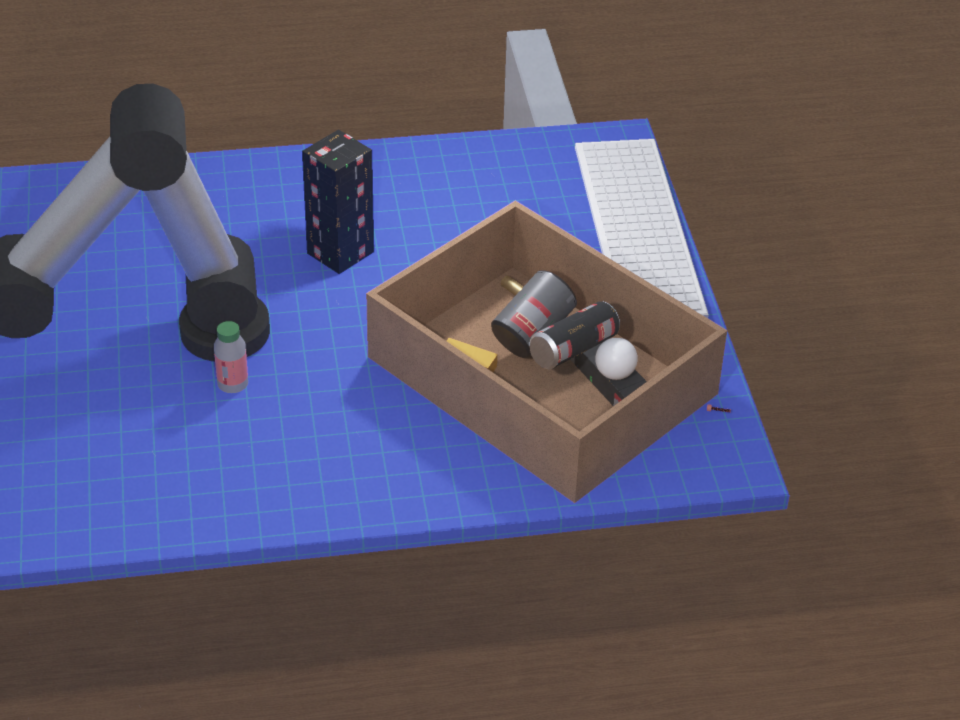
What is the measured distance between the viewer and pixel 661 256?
114.96 inches

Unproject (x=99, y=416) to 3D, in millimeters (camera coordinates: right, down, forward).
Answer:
(-524, 78, 2661)

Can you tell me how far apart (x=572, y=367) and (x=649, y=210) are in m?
0.370

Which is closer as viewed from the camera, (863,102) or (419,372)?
(419,372)

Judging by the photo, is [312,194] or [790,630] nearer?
[312,194]

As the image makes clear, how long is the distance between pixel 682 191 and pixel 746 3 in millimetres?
860

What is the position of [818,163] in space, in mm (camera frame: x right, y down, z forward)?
(816, -474, 4663)

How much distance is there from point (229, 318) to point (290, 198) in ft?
1.254

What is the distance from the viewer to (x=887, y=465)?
3918mm

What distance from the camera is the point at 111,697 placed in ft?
11.316

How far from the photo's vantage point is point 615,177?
10.032ft

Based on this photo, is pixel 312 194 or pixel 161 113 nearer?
pixel 161 113

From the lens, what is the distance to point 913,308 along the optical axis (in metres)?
4.277

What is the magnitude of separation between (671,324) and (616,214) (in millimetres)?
338

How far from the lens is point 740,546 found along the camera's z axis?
3747mm

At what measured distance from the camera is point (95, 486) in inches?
100.95

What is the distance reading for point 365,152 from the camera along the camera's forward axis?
2.796 m
